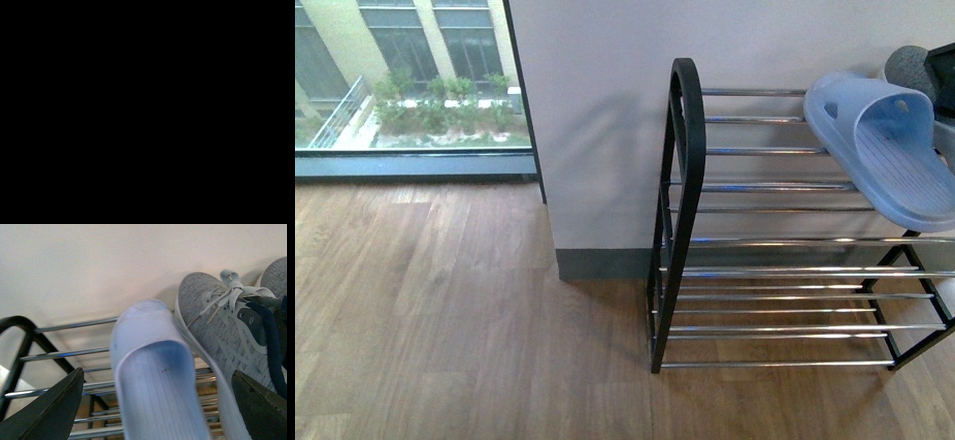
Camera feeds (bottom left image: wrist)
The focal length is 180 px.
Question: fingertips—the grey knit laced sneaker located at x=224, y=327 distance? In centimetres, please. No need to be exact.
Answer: 12 cm

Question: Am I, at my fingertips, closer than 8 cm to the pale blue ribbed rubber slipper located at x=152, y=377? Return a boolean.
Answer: False

